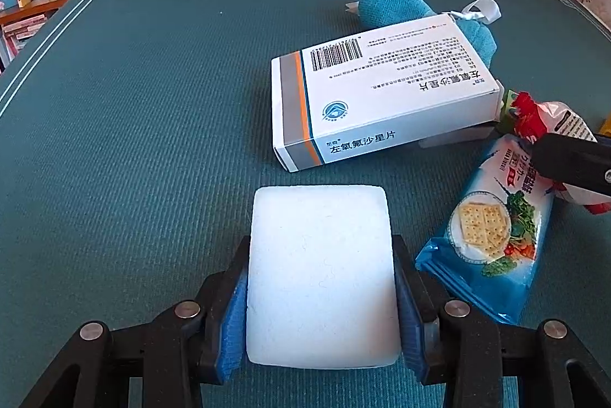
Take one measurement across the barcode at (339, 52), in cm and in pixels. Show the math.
Physical span ≈ 2.5 cm
Endpoints: (311, 61), (359, 47)
Apparent span = √((359 - 311)² + (61 - 47)²) = 50 px
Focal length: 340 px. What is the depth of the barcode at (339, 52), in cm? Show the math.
Distance from the camera = focal length · physical span / apparent span = 340 · 2.5 / 50 = 17.0 cm
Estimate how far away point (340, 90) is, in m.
0.150
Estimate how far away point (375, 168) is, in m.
0.162
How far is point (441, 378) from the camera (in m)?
0.064
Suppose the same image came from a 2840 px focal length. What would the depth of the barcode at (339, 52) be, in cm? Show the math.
Distance from the camera = focal length · physical span / apparent span = 2840 · 2.5 / 50 = 142.0 cm
